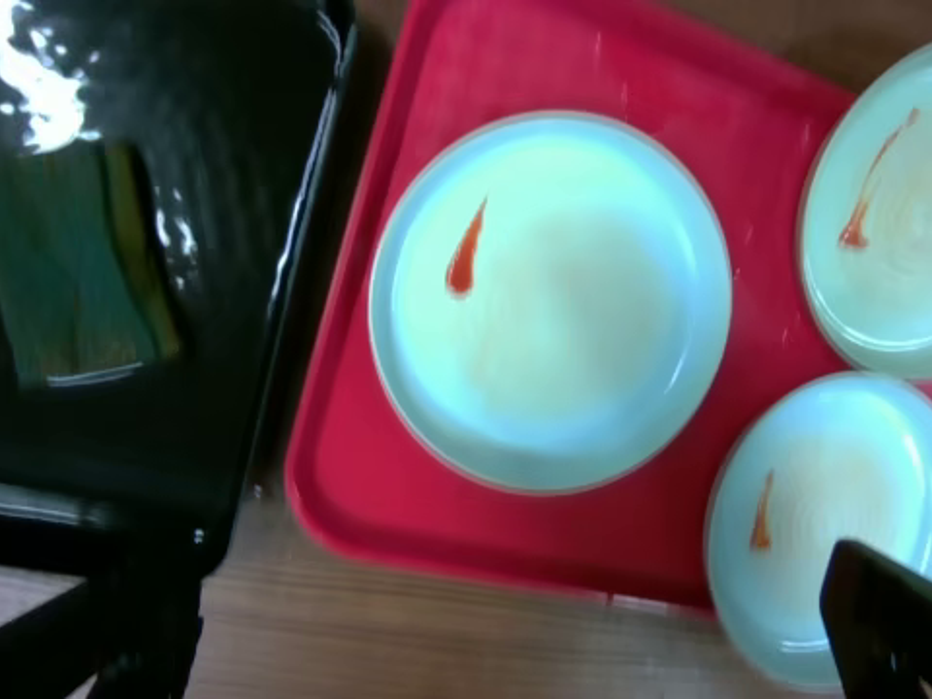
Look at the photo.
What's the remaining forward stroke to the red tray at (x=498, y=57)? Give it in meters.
roughly 0.260m
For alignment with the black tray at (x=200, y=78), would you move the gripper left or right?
left
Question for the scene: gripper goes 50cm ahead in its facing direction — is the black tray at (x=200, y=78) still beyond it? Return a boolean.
false
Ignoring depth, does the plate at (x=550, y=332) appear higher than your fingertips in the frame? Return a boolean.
true
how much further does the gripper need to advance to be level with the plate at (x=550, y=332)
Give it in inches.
roughly 9.0in
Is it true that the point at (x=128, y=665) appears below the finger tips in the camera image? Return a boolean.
true
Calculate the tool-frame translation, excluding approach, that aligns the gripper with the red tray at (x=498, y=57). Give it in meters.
0.007m to the left, 0.066m up
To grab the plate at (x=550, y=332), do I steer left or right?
right
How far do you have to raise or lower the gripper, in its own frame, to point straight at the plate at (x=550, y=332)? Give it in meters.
0.064m down
